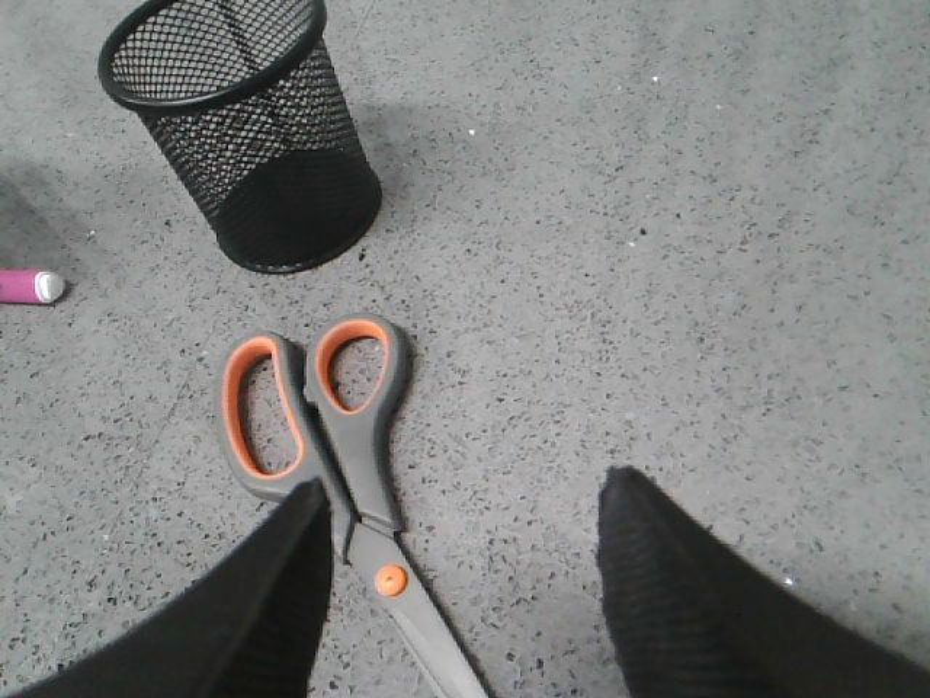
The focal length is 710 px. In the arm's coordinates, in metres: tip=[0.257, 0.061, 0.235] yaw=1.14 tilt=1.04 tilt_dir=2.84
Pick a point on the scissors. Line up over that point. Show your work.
Scissors: pixel (333, 436)
Spot straight below the gripper: (562, 688)
Error right in the image ≈ -0.073 m
Error up in the image ≈ 0.085 m
Image right, in the arm's axes = (cos(yaw), sin(yaw)) = (cos(1.14), sin(1.14)) = (0.418, 0.909)
Image up, in the arm's axes = (-sin(yaw), cos(yaw)) = (-0.909, 0.418)
Move = error right × image right + error up × image up = -0.073 × (0.418, 0.909) + 0.085 × (-0.909, 0.418) = (-0.108, -0.031) m
New position = tip + move = (0.257, 0.061) + (-0.108, -0.031) = (0.149, 0.030) m
Distance to move = √((-0.108)² + (-0.031)²) = 0.112 m
Lined up before moving (within 0.02 m)? 0.112 ≥ 0.02, so no
